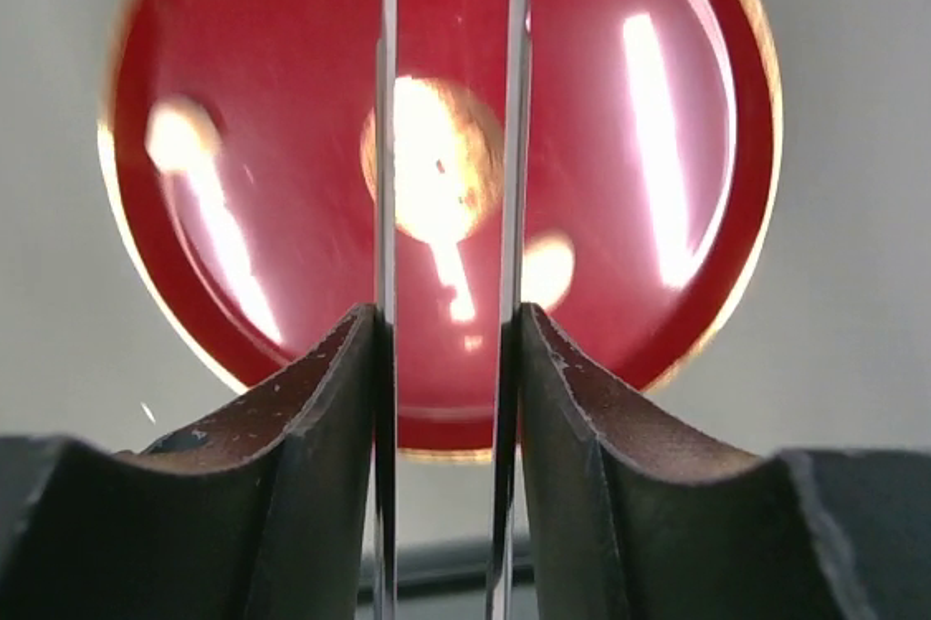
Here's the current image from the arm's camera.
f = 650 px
Relative to the jaws, the side-to-side position of the red plate at (x=253, y=20) is 4 inches to the left.
The approach depth from the fingertips to the red plate at (x=253, y=20) is about 7 inches.
